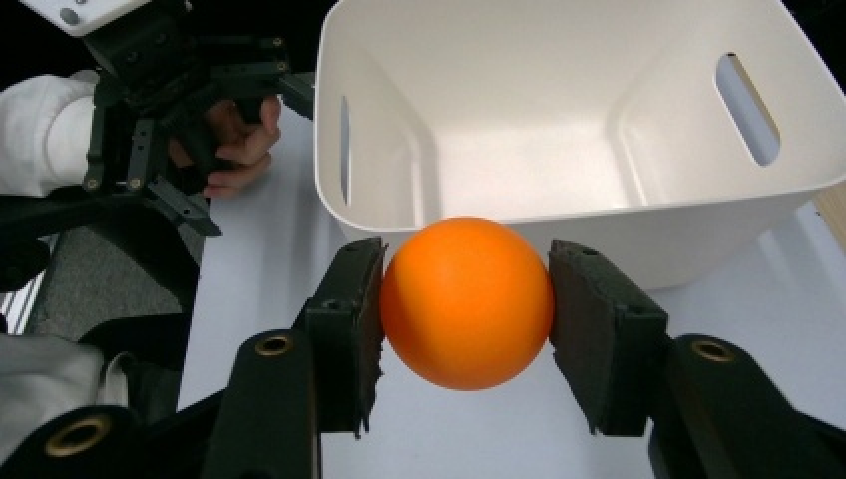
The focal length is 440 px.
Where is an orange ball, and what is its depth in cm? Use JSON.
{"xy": [465, 302], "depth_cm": 8.4}
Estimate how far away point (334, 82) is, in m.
0.267
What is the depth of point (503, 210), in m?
0.365
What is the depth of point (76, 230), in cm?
126.0
